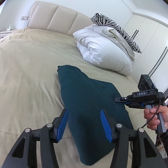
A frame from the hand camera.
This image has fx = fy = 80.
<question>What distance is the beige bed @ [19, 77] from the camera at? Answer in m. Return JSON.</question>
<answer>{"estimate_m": 0.194}</answer>
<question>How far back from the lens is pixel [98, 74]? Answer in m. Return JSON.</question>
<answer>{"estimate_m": 0.477}</answer>
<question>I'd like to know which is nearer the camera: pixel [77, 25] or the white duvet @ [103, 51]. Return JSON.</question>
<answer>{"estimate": "white duvet @ [103, 51]"}</answer>
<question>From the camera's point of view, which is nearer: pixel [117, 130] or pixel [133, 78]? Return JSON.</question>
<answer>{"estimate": "pixel [117, 130]"}</answer>
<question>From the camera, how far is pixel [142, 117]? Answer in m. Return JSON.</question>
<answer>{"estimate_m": 0.372}</answer>
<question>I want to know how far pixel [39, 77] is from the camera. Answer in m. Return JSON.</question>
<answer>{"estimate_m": 0.240}</answer>
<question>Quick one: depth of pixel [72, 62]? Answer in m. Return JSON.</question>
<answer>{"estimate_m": 0.439}</answer>
